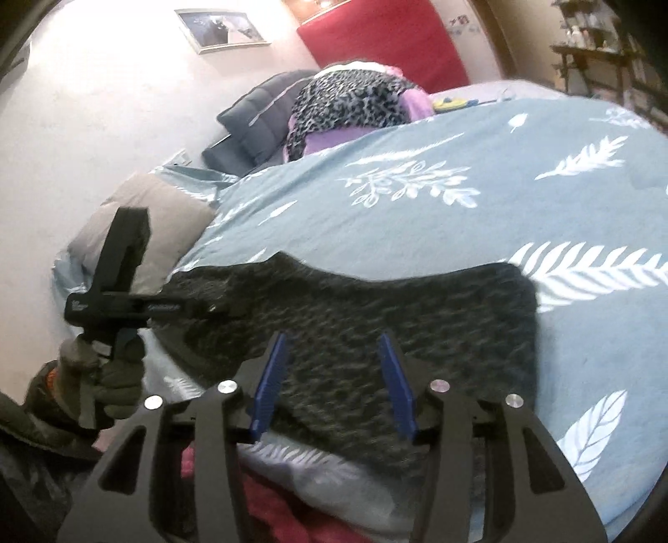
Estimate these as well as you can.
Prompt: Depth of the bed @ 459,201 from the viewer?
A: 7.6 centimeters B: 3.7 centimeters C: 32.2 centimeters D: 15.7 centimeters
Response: C

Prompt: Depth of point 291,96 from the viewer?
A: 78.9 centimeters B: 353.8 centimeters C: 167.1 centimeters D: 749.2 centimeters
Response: C

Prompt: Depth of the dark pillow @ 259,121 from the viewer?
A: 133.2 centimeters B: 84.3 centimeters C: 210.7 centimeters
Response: A

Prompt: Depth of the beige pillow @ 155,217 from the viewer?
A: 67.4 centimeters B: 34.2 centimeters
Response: A

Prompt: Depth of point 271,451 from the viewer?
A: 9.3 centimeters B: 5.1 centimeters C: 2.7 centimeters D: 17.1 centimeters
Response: D

